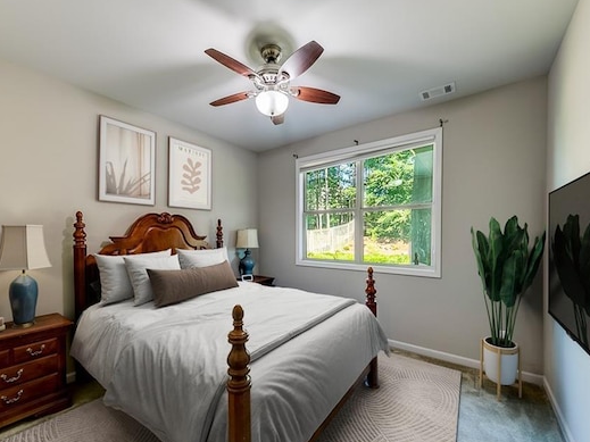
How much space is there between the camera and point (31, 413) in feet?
5.93

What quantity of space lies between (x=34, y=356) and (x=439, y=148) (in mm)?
3901

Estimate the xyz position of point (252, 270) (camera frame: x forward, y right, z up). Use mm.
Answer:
(4139, -651, -774)

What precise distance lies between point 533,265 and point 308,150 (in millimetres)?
2751

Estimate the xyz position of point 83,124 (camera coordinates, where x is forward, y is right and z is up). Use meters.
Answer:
(2.52, -1.98, 0.90)

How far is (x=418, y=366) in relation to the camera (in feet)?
8.68

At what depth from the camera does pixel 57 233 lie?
2.34 meters

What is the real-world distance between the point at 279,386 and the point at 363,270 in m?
2.35

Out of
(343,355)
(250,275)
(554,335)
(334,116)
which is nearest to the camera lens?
(343,355)

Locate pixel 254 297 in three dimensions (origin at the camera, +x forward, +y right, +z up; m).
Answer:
(2.47, -0.38, -0.70)

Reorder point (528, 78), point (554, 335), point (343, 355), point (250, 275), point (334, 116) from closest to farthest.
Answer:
point (343, 355), point (554, 335), point (528, 78), point (334, 116), point (250, 275)

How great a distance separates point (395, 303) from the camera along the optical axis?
311 centimetres

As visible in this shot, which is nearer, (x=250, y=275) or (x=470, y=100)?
(x=470, y=100)

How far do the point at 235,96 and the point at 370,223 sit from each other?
2182mm

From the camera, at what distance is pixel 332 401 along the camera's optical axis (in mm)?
1533

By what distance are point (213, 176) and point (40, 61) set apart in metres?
1.95

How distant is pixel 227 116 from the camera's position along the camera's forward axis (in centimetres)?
313

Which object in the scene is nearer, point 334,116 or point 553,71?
point 553,71

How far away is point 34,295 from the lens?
193 cm

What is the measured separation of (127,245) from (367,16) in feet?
9.30

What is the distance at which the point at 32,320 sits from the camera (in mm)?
1943

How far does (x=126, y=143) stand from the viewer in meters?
2.83

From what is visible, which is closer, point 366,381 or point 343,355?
point 343,355
